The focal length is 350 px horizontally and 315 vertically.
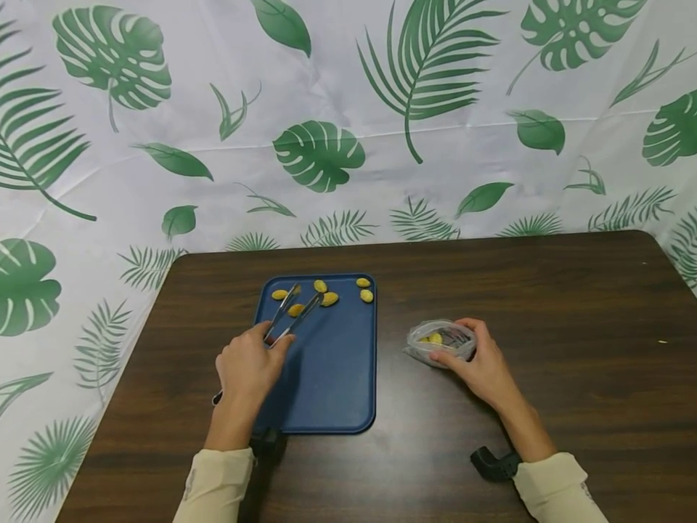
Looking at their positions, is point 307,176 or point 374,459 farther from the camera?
point 307,176

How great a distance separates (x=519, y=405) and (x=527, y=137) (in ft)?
1.46

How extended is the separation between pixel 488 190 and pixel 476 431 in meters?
0.45

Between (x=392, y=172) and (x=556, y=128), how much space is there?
26.9 centimetres

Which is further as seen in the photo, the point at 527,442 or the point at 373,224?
the point at 373,224

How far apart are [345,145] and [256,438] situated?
496mm

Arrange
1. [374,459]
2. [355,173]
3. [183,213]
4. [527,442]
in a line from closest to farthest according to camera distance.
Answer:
1. [527,442]
2. [374,459]
3. [355,173]
4. [183,213]

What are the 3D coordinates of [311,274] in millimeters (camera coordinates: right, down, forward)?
(-71, 29, 694)

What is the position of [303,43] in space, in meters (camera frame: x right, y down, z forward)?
(-0.056, -0.310, 0.451)

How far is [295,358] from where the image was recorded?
602mm

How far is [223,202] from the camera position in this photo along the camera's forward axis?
682 millimetres

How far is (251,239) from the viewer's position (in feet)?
2.50

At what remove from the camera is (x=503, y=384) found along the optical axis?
1.503 feet

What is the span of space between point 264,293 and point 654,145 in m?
0.75

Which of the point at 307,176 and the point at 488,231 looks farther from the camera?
the point at 488,231

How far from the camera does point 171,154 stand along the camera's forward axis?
0.60 m

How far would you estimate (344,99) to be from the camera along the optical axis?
50.5 cm

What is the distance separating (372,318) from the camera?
0.62 metres

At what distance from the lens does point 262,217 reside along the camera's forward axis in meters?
0.71

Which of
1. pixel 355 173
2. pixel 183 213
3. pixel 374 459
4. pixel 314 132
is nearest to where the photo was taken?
pixel 374 459

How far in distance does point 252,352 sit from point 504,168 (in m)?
0.52

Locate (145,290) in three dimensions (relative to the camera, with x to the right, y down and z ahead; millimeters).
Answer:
(-395, 64, 715)

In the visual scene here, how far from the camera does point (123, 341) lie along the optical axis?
675 mm
